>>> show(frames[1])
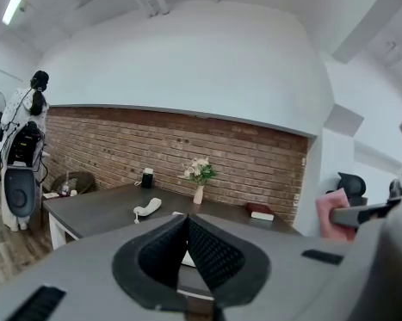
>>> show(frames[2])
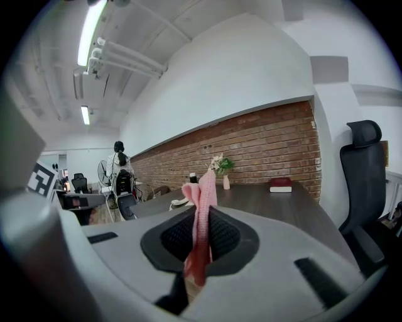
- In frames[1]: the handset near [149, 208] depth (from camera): 59.7 cm
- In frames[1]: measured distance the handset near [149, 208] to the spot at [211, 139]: 71.2 cm
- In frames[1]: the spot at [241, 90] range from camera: 92.0 cm
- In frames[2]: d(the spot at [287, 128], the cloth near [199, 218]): 96.3 cm
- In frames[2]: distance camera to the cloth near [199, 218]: 9.3 cm
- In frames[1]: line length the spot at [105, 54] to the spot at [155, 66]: 89.1 cm
